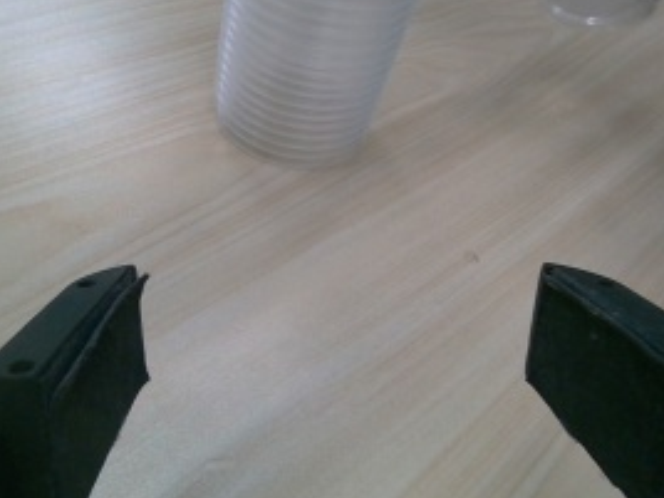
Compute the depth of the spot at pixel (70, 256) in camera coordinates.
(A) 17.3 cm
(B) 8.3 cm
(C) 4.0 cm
A
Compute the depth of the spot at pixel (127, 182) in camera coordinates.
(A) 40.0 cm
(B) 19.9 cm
B
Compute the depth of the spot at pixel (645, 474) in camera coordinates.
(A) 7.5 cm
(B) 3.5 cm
A
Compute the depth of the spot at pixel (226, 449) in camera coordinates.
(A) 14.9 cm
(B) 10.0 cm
A
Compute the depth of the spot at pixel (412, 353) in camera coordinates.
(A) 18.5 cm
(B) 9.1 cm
A
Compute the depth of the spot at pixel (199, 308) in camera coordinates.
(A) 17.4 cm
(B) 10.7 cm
A
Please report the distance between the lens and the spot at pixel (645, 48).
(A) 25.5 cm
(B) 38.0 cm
B
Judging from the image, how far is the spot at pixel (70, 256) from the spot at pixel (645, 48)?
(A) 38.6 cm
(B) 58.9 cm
A
